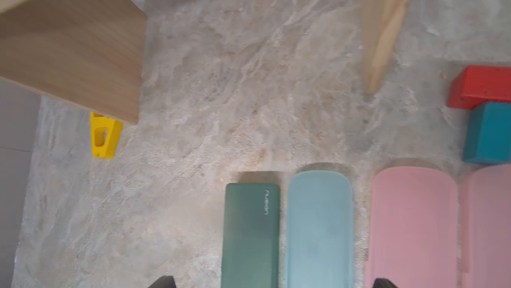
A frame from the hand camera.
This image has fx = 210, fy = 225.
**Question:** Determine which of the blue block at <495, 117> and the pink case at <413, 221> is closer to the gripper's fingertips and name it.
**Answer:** the pink case

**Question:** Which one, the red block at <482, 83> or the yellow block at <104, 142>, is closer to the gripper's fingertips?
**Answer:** the red block

